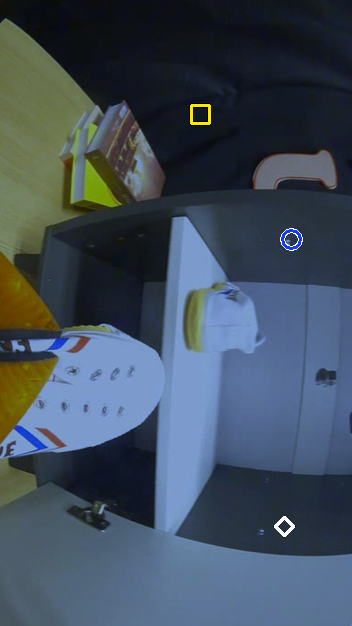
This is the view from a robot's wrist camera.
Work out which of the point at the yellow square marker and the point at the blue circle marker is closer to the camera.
the point at the blue circle marker

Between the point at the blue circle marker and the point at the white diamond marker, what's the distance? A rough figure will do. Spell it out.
three hundred fifty-two millimetres

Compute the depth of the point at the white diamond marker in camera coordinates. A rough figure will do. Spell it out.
two hundred seventy-six millimetres

